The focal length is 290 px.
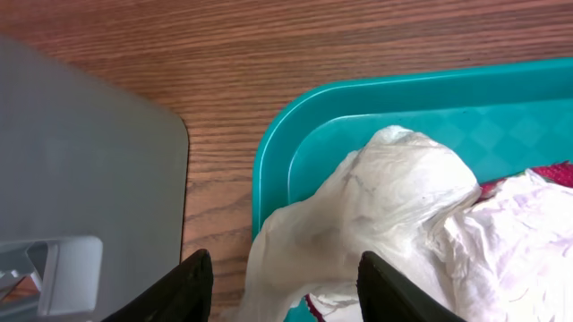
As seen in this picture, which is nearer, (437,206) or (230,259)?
(437,206)

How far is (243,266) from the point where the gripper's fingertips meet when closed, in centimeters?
7.5

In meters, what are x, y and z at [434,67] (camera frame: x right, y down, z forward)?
(0.084, -0.051, 0.160)

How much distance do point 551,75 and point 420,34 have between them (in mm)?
65

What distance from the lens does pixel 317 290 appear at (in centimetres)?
12.3

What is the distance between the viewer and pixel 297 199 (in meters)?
0.159

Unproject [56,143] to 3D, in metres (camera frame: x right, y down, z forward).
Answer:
(-0.082, -0.006, 0.104)

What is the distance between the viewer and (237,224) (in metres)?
0.167

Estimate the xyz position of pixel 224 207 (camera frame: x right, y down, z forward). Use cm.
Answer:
(-3.5, 2.8, 17.1)

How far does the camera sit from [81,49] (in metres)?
0.219

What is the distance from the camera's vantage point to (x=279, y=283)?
12.1 centimetres

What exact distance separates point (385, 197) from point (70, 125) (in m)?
0.126

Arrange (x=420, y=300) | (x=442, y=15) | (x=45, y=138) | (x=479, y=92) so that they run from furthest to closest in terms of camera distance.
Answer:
1. (x=442, y=15)
2. (x=479, y=92)
3. (x=45, y=138)
4. (x=420, y=300)

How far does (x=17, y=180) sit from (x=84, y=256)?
3.9cm

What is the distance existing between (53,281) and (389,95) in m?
0.166

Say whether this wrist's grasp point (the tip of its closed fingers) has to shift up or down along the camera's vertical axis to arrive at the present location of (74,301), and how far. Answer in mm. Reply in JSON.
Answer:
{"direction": "down", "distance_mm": 19}

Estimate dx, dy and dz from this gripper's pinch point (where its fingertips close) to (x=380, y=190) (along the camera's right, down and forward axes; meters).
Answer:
(0.040, -0.022, 0.025)

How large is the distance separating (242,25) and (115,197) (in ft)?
0.437

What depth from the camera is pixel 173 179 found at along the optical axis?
0.166 meters

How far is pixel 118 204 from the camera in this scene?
0.420 ft

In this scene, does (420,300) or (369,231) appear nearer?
(420,300)

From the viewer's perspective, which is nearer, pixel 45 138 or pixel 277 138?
pixel 45 138

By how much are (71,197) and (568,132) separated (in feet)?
0.724

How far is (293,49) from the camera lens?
18.1 cm

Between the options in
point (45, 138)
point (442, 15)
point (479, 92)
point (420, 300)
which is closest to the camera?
point (420, 300)

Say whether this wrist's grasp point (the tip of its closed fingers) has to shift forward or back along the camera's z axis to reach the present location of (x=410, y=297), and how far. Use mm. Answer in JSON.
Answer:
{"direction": "back", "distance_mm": 32}

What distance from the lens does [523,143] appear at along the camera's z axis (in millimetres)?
142
